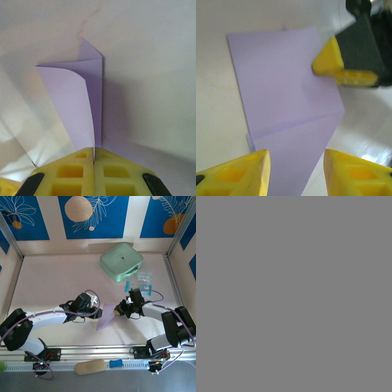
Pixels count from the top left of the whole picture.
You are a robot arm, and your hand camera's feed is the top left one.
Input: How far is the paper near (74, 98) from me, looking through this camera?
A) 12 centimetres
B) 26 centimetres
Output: A)
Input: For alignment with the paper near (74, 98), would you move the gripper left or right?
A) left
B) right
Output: A)
